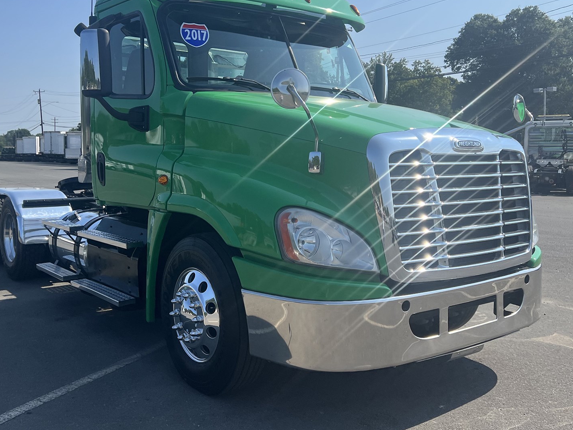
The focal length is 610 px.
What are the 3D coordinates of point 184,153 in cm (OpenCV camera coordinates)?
(-72, -44, 429)

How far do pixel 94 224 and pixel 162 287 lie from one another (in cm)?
174

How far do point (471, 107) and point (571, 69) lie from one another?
1179 centimetres

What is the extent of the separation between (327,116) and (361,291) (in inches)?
45.2

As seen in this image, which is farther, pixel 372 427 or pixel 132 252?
pixel 132 252

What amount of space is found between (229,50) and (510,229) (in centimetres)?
235

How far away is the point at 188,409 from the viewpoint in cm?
381

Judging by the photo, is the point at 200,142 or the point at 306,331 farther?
the point at 200,142

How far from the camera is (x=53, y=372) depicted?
443 centimetres

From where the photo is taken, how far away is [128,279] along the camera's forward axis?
493 cm

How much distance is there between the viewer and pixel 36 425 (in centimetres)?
357

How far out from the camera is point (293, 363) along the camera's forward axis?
3396 mm

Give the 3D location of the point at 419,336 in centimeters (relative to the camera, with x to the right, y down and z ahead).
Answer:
(72, 66, 344)

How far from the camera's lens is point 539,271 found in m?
4.21

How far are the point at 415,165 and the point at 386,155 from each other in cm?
20

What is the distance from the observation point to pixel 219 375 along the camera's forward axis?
3.82 m

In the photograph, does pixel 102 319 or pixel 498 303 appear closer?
pixel 498 303

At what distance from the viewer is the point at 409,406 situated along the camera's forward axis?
12.8 ft

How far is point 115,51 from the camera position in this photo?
5.00 m

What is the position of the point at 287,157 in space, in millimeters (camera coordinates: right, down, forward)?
(3, -347, 3690)

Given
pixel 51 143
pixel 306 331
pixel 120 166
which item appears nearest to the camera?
pixel 306 331

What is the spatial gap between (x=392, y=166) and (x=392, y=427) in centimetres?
150

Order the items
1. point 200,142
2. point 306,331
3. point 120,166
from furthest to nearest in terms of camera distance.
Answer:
1. point 120,166
2. point 200,142
3. point 306,331
